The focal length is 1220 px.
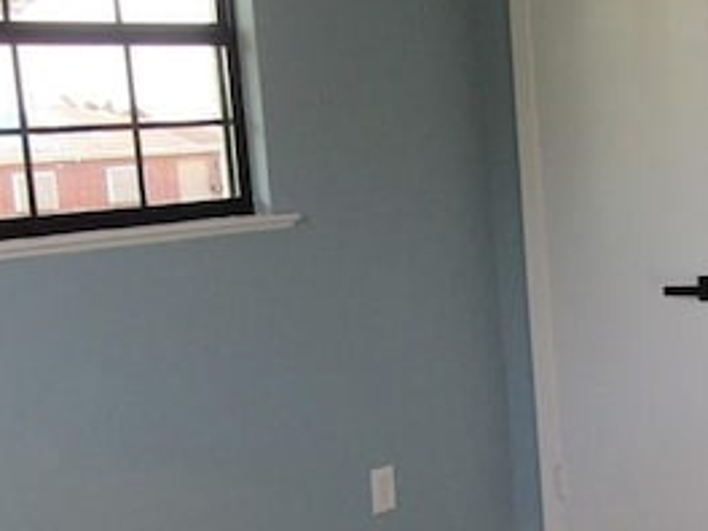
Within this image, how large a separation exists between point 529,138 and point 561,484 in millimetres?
1031

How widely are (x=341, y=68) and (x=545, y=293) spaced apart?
35.1 inches

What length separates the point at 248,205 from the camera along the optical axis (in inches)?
128

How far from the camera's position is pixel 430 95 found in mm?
3562

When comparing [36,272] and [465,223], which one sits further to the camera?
[465,223]

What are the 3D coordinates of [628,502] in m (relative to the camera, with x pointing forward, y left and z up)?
(3.42, -0.78, -0.67)

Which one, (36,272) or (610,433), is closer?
(36,272)

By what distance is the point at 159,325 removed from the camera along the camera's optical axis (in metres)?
3.00

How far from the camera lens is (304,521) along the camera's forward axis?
3.28 meters

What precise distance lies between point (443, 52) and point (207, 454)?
1.37 metres

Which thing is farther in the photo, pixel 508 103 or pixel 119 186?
pixel 508 103

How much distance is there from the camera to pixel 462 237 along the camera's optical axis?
12.0ft

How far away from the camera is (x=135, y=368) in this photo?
296 cm

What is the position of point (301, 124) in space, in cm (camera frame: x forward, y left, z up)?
(327, 14, 37)

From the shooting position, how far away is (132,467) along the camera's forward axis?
296cm

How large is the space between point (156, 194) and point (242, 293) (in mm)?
331

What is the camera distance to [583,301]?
3471 millimetres

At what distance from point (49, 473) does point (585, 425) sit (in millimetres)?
1548

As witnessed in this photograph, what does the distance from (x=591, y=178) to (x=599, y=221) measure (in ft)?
0.40

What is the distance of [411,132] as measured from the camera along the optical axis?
3517 millimetres

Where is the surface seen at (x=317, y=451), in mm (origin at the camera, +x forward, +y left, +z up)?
(3310, 98, -509)
